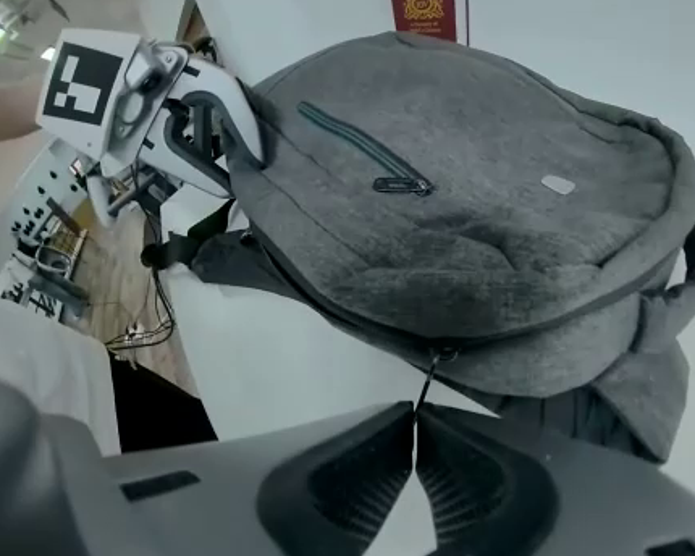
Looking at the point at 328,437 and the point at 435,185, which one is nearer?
the point at 328,437

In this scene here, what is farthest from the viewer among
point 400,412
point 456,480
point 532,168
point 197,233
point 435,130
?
point 197,233

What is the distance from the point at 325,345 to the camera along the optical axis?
5.80 inches

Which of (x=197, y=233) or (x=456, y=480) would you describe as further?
(x=197, y=233)

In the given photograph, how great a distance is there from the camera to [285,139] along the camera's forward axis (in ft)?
0.717

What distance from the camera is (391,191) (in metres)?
0.159

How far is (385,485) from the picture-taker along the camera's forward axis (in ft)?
0.259

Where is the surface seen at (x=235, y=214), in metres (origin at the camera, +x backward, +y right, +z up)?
(-0.267, -0.125, 0.069)

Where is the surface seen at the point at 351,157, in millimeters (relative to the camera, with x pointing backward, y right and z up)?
(-182, 0, 94)

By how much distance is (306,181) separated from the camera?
18.6 cm

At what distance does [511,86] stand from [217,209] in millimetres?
346

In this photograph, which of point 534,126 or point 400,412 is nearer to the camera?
point 400,412

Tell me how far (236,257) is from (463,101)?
23.2 cm

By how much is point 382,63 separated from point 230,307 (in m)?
0.248

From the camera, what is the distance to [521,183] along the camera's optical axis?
5.08 inches

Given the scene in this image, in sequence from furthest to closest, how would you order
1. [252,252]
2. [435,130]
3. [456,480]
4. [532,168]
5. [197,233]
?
[197,233]
[252,252]
[435,130]
[532,168]
[456,480]

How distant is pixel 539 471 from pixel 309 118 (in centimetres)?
26.8

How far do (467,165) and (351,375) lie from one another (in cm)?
15.7

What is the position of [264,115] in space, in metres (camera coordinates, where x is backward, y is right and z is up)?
(-0.229, -0.092, 0.163)

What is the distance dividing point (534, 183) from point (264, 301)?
0.209 m

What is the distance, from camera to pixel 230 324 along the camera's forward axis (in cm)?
18.7

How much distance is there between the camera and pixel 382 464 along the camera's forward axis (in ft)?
0.253

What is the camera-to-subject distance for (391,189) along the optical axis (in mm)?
159
